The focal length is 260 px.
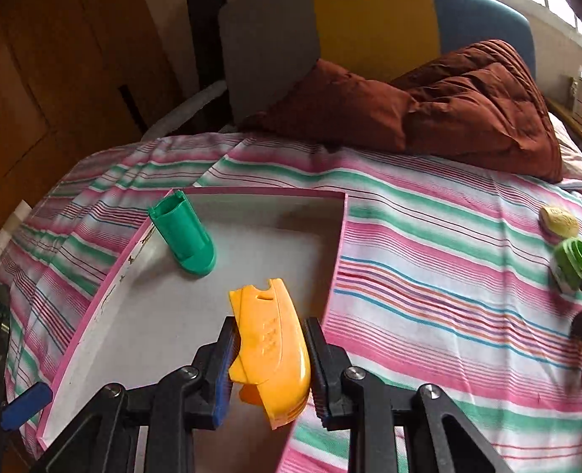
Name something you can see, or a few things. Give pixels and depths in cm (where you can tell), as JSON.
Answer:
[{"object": "brown quilt", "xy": [444, 101], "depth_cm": 26.5}, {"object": "wooden wardrobe", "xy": [25, 68]}, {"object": "green cup", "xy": [571, 258]}]

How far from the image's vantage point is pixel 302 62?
0.710 m

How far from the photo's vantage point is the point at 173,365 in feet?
0.509

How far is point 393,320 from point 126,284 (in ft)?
0.762

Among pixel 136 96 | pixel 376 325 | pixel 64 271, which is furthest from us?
pixel 136 96

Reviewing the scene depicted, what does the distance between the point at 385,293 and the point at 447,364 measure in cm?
7.0

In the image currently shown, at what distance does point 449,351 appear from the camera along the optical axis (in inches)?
5.40

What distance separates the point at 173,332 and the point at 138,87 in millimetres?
1273

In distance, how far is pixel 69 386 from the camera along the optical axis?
12.9cm

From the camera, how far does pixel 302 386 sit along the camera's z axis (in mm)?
82

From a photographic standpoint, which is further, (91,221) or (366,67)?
(366,67)

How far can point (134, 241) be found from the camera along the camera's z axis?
0.708 ft

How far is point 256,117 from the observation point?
0.368m

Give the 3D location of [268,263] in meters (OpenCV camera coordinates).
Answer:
(-0.018, 0.022, 0.205)

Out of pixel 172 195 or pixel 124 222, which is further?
pixel 124 222

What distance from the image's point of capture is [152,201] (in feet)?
1.025

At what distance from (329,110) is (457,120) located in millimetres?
160

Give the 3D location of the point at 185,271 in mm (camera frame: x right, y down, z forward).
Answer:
(-93, 31, 212)
